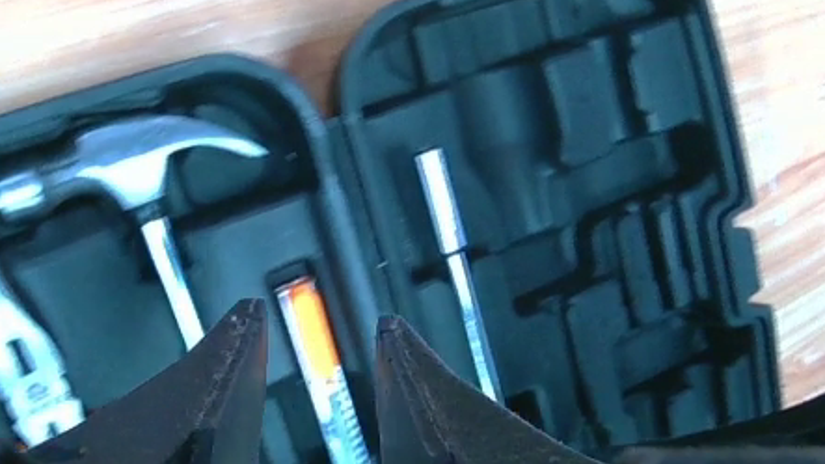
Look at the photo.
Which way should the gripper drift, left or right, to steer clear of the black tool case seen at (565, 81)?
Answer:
left
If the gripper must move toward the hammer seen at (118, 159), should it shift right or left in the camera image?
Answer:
left
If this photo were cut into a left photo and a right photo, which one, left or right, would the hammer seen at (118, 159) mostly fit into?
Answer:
left
